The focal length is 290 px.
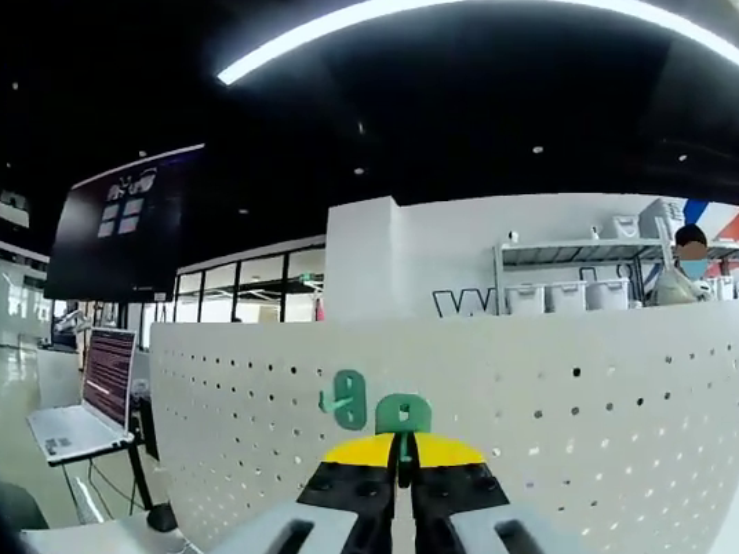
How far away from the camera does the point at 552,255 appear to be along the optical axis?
2.104 meters

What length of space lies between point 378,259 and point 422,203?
2.756 ft

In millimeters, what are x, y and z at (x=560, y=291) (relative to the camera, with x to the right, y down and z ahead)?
(1345, 83, 1753)

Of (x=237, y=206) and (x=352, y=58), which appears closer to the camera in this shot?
(x=352, y=58)

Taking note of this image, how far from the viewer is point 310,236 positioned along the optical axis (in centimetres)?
390.1

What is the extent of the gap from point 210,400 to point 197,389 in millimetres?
26

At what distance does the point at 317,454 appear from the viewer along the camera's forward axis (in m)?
0.195

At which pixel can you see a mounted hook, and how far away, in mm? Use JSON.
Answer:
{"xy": [346, 398], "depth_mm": 193}

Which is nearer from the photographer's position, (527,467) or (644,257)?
(527,467)

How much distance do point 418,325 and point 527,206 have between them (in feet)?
9.219

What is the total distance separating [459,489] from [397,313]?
8.424ft

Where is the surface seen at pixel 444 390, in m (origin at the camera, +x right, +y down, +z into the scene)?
(0.047, 0.072, 0.171)

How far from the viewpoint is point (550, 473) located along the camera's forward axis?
0.130 meters

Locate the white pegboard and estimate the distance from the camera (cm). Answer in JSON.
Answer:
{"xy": [603, 414], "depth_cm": 12.6}

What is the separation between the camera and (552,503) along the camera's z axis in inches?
4.81

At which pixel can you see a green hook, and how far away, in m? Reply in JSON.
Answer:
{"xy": [403, 415], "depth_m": 0.114}

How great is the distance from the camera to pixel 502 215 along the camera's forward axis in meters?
2.555

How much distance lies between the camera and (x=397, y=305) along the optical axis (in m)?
2.640

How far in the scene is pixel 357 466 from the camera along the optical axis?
7.6 centimetres

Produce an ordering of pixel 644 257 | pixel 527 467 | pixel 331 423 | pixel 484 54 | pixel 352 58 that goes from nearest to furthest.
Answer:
pixel 527 467
pixel 331 423
pixel 484 54
pixel 352 58
pixel 644 257
